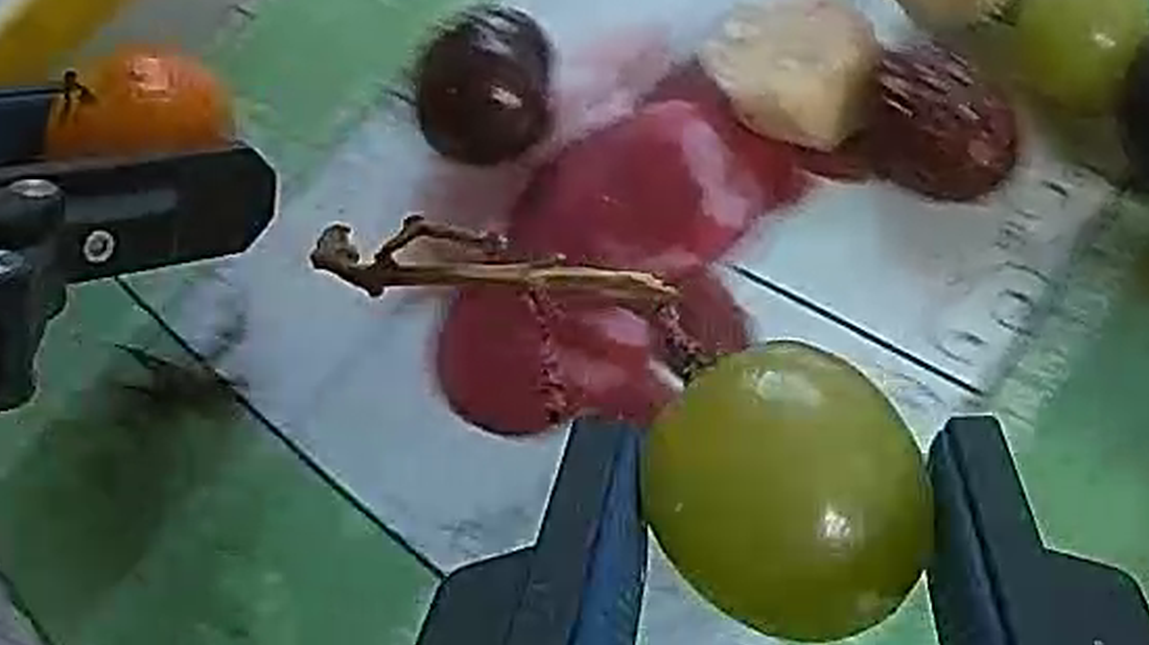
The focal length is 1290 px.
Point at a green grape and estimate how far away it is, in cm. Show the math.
Pixel: (790, 499)
Edge pixels: (687, 389), (901, 603)
Span in the image = sqrt((901 - 687)^2 + (603 - 389)^2) = 303 px
Physical span: about 2.7 cm
Distance from the camera = focal length * physical span / span in the image = 1290 * 2.7 / 303 = 11.5 cm
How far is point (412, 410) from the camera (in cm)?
20.8
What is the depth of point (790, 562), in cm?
10.6
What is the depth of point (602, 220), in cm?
22.6
